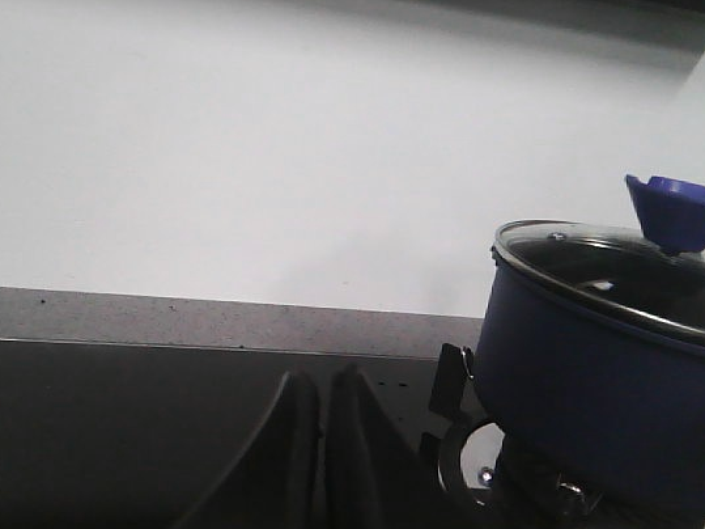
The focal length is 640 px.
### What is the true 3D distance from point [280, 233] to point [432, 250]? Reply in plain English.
A string stretched from point [280, 233] to point [432, 250] would measure 14.4 cm.

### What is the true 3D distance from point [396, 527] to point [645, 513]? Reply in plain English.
A string stretched from point [396, 527] to point [645, 513] would measure 30.8 cm.

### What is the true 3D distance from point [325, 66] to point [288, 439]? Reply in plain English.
A string stretched from point [325, 66] to point [288, 439] would measure 46.7 cm.

